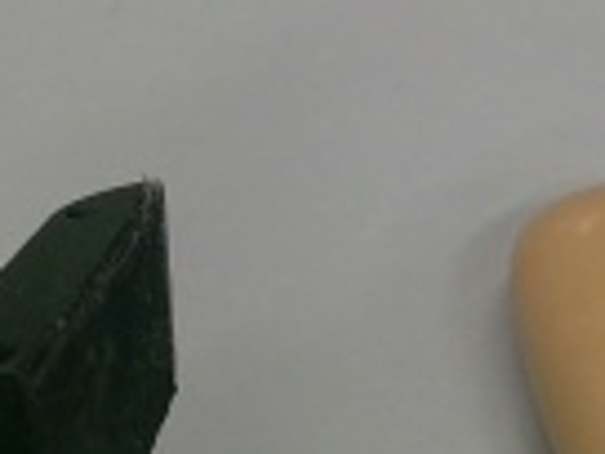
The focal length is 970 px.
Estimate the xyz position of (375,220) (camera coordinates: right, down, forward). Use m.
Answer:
(0.017, -0.002, 0.223)

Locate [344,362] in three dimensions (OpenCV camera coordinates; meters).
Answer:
(0.009, 0.028, 0.204)

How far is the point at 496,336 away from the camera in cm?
20.6

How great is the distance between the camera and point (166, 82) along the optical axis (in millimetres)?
249

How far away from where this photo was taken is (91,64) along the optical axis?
0.253 meters

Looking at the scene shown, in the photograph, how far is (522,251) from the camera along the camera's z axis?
0.197 metres

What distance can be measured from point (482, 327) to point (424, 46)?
0.083 meters

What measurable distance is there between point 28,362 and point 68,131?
180 mm

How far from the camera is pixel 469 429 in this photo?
19.5 cm

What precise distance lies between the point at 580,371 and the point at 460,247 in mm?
49

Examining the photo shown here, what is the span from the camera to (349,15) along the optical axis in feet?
0.853

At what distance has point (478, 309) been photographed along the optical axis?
0.688 ft

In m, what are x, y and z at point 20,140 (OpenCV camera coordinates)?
(-0.069, -0.021, 0.240)

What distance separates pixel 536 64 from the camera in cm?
24.8

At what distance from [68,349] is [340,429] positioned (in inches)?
5.09

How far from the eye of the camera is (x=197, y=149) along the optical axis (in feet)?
0.775

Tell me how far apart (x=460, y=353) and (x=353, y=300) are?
0.085 ft
